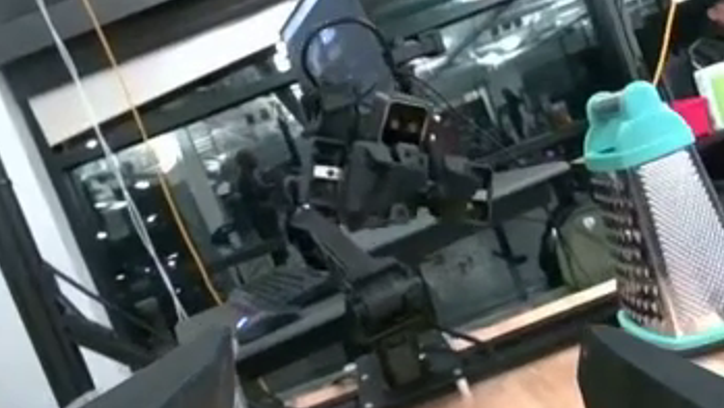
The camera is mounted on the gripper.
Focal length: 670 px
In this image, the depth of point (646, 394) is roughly 85 mm.
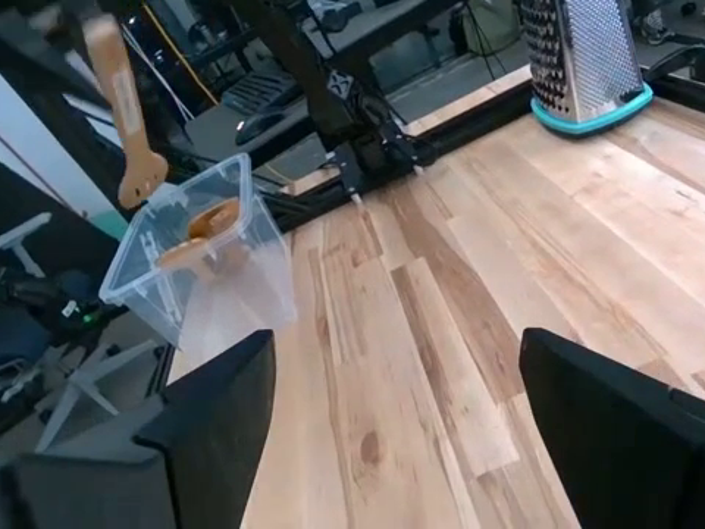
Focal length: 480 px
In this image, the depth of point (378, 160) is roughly 746 mm.
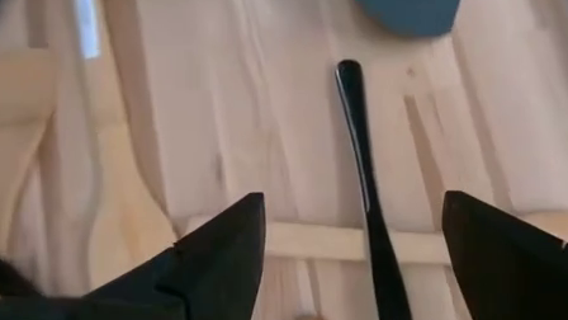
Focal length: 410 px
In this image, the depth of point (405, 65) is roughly 289 mm.
